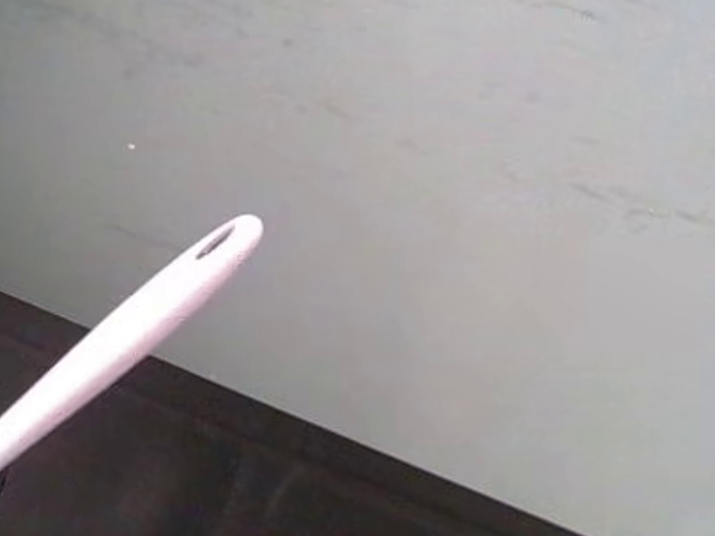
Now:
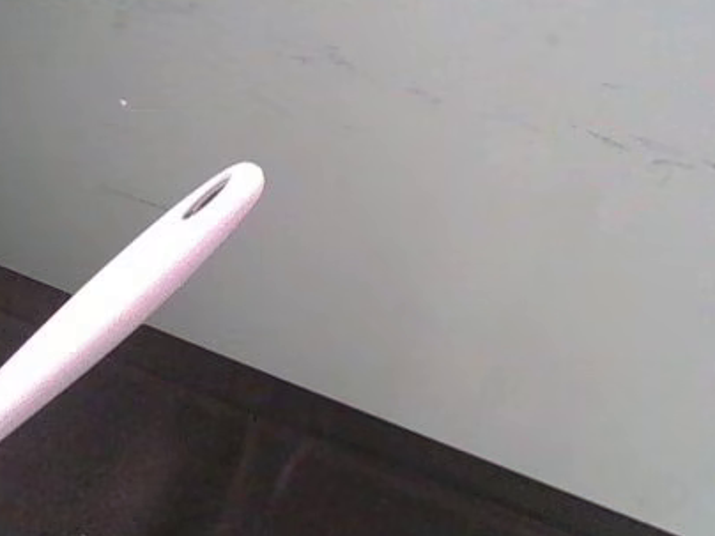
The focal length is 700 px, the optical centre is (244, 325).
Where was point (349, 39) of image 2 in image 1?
[345, 93]
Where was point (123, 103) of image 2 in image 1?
[130, 147]
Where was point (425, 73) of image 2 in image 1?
[416, 125]
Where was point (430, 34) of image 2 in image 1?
[421, 89]
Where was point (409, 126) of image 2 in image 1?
[401, 174]
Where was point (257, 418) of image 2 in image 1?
[252, 443]
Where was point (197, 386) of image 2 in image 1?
[197, 413]
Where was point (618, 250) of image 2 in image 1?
[598, 294]
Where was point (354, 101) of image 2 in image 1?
[350, 150]
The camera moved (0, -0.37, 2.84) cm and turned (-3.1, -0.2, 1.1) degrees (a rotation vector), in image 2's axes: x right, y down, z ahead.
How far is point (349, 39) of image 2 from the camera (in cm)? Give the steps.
In image 1: (345, 93)
Lens distortion: small
Without the rotation = (345, 93) rotated by (3.1, 0.2, -1.1) degrees = (345, 48)
Disparity in y = 48 − 39 = 9 px, too small to triangulate
Depth ≈ 59.3 cm
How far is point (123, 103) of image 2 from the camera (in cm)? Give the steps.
In image 1: (130, 147)
Lens distortion: small
Without the rotation = (130, 147) rotated by (3.1, 0.2, -1.1) degrees = (127, 108)
Disparity in y = 108 − 103 = 5 px, too small to triangulate
Depth ≈ 68.0 cm
